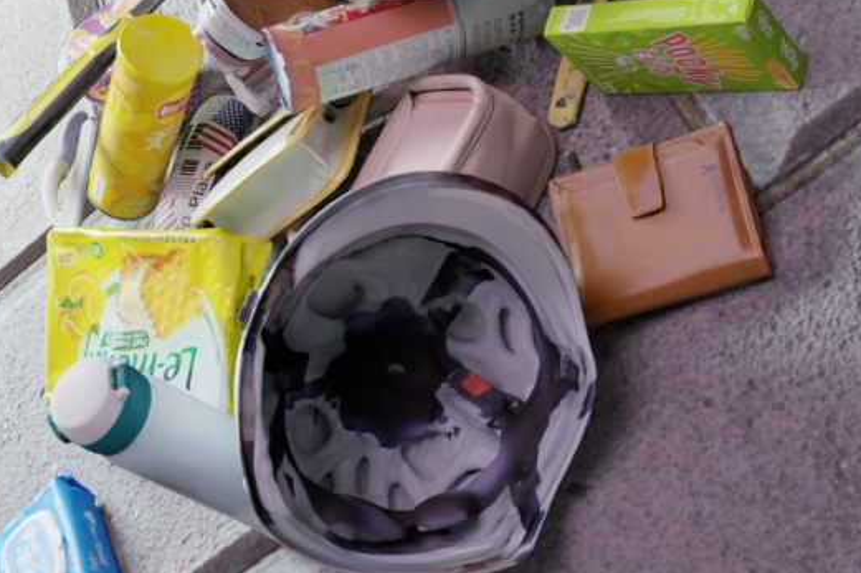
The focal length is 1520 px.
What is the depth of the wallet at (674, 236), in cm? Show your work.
Edges: (567, 259), (756, 201)
True size across the view ≈ 12.9 cm
Size in pixels = √((756 − 567)² + (259 − 201)²) = 198 px
Distance from the camera = focal length × true size ÷ size in pixels = 1520 × 12.9 ÷ 198 = 99.0 cm
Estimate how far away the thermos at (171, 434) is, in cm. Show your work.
Edges: (48, 422), (262, 525)
True size across the view ≈ 16.5 cm
Size in pixels = √((262 − 48)² + (525 − 422)²) = 237 px
Distance from the camera = focal length × true size ÷ size in pixels = 1520 × 16.5 ÷ 237 = 105.8 cm
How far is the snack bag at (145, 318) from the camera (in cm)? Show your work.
Edges: (45, 256), (270, 256)
True size across the view ≈ 18.3 cm
Size in pixels = 270 − 45 = 225 px
Distance from the camera = focal length × true size ÷ size in pixels = 1520 × 18.3 ÷ 225 = 123.6 cm
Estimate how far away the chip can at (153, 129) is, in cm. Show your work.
Edges: (167, 15), (124, 220)
True size across the view ≈ 18.2 cm
Size in pixels = √((167 − 124)² + (220 − 15)²) = 209 px
Distance from the camera = focal length × true size ÷ size in pixels = 1520 × 18.2 ÷ 209 = 132.4 cm
